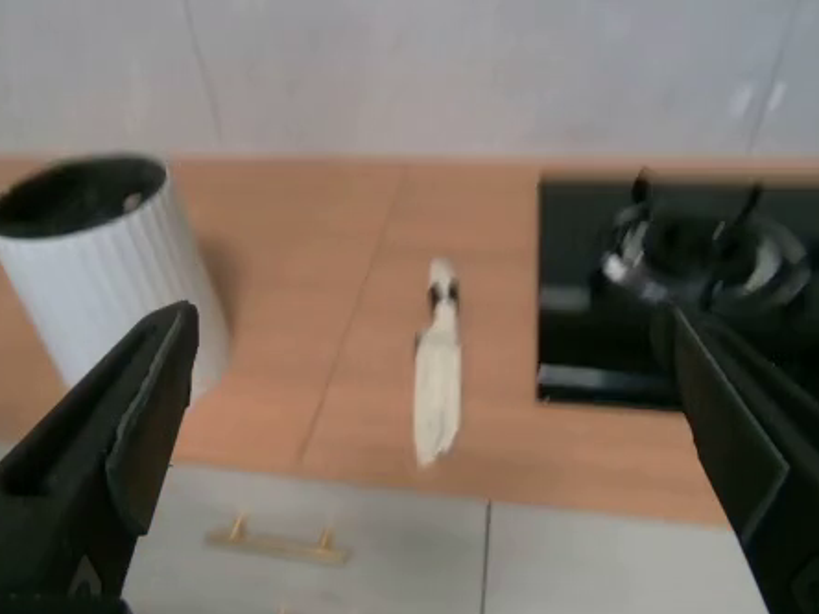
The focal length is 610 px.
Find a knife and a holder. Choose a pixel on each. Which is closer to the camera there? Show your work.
Knife: at (439, 377), depth ~ 55.1 cm
Holder: at (113, 259), depth ~ 45.1 cm
Depths: 45.1 < 55.1
Answer: holder
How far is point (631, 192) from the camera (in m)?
0.760
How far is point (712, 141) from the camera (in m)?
0.875
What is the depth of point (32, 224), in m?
0.495
